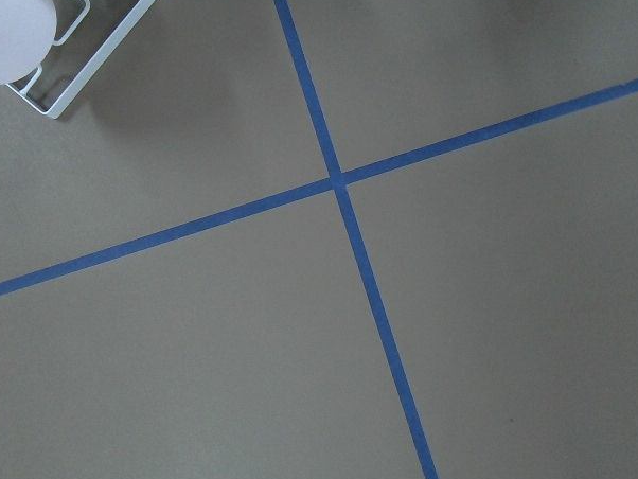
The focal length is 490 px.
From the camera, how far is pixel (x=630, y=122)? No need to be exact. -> 38 centimetres.
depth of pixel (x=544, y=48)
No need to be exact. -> 39 centimetres.
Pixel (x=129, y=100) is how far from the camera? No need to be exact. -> 40 centimetres.
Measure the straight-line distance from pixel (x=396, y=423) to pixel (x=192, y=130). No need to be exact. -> 28 centimetres.
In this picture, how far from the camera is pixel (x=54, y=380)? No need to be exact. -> 40 centimetres.
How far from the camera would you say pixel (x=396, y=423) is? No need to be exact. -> 39 centimetres.
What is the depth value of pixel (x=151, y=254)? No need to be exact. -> 40 centimetres.
